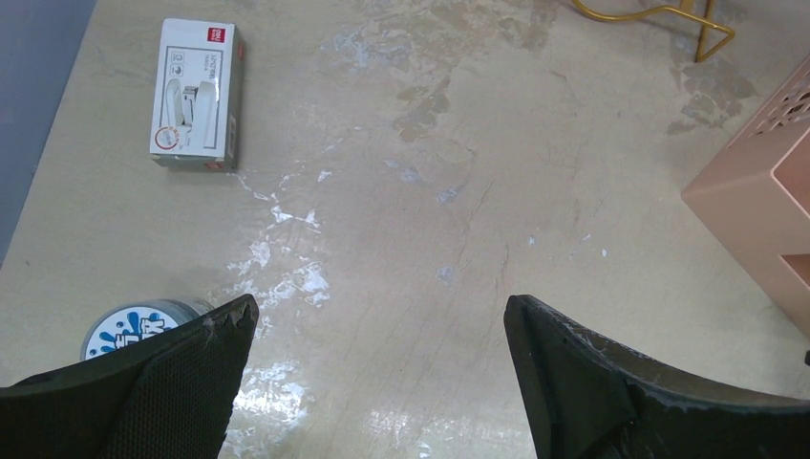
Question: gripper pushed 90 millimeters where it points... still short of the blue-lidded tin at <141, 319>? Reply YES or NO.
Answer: NO

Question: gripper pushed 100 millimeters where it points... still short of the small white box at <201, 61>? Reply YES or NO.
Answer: YES

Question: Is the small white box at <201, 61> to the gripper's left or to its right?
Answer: Pretty sure it's left.

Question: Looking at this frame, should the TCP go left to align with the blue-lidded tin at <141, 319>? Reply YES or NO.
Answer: YES

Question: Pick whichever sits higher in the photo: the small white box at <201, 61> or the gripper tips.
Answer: The small white box at <201, 61> is higher in the photo.

